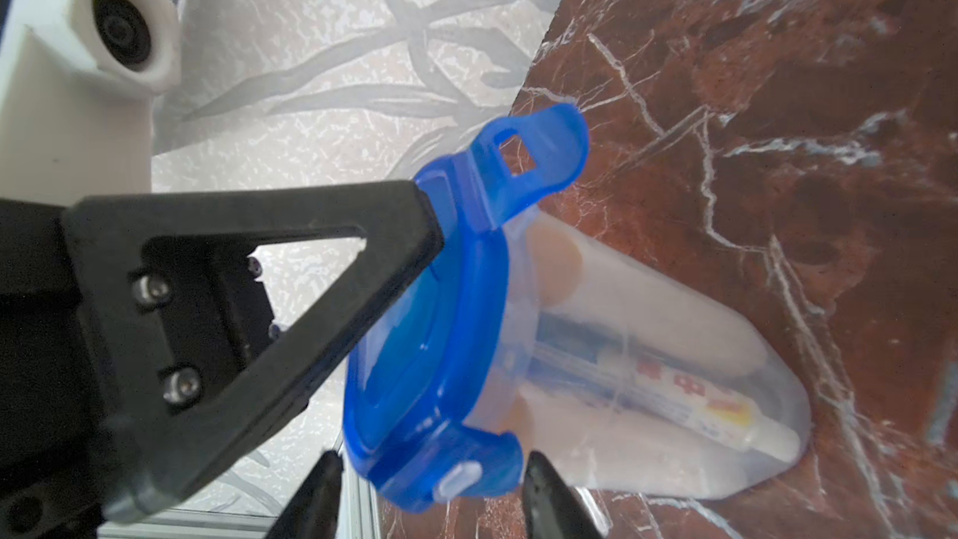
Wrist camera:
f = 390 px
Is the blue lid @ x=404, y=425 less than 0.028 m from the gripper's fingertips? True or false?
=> True
